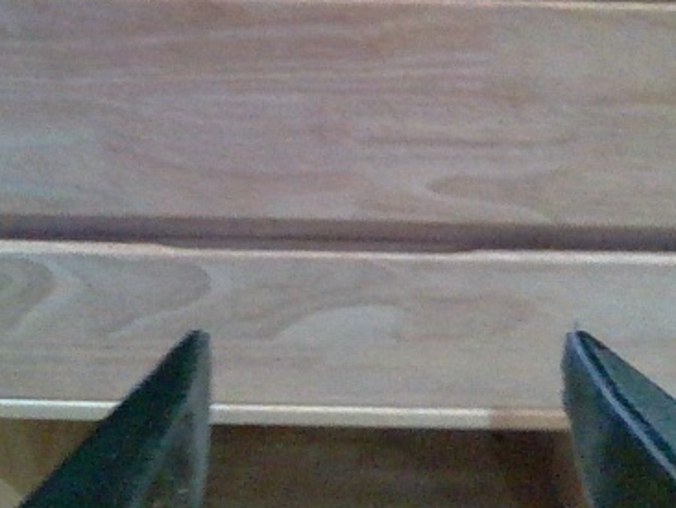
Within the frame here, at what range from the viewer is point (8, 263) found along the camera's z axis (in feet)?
1.436

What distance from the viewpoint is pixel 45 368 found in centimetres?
49.3

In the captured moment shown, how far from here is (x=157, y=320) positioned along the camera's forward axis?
46.5cm

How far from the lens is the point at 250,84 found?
1.188 ft

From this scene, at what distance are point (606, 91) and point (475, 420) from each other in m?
0.250

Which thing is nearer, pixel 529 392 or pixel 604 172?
pixel 604 172

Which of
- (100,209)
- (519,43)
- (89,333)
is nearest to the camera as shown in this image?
(519,43)

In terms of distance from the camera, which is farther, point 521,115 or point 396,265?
point 396,265

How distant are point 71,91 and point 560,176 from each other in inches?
10.27

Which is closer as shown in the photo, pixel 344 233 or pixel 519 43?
pixel 519 43

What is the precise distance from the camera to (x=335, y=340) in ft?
1.558

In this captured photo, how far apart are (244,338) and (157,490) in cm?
40.0

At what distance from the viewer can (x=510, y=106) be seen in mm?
370

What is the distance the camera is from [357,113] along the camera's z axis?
0.372m

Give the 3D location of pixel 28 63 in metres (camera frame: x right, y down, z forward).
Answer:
(-0.154, -0.095, 0.356)

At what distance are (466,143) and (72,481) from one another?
335mm

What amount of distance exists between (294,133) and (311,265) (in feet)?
0.294

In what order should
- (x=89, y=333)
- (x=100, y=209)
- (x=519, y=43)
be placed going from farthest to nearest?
(x=89, y=333)
(x=100, y=209)
(x=519, y=43)

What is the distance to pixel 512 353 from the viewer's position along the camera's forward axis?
481 mm

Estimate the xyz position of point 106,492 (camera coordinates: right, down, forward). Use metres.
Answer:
(-0.022, 0.022, 0.070)

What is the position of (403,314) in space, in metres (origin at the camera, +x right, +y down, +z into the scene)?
(0.040, 0.037, 0.461)

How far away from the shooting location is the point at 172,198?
1.333 ft

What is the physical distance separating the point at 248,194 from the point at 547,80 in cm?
16.8
